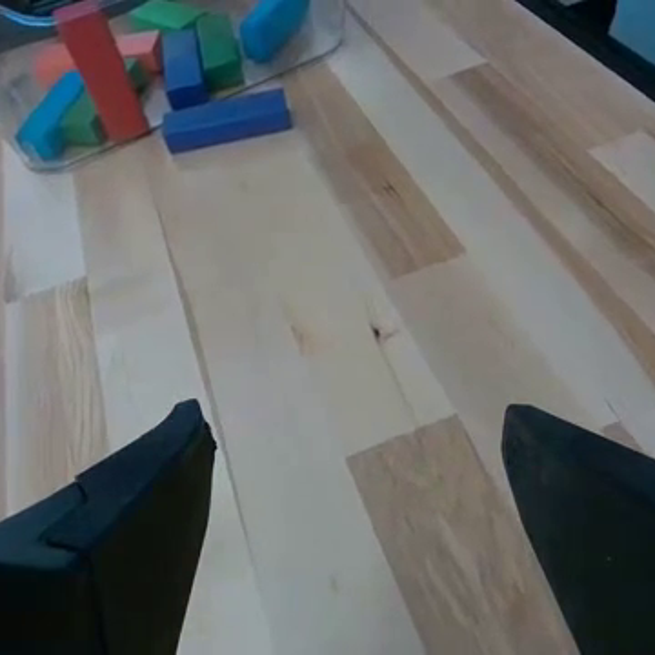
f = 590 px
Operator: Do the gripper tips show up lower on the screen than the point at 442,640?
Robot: No
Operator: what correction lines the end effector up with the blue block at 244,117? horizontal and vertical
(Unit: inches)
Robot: Left 1.8in / up 2.2in
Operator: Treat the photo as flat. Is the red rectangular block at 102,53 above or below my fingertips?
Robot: Above
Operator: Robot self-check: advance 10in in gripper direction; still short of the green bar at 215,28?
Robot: Yes
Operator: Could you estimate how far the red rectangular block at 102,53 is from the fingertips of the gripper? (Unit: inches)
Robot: 12.1in
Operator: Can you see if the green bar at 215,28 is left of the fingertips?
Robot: Yes
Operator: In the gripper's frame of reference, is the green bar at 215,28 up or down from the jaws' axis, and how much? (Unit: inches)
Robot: Up 4.5in
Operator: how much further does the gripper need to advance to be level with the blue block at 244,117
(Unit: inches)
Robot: 10.6in
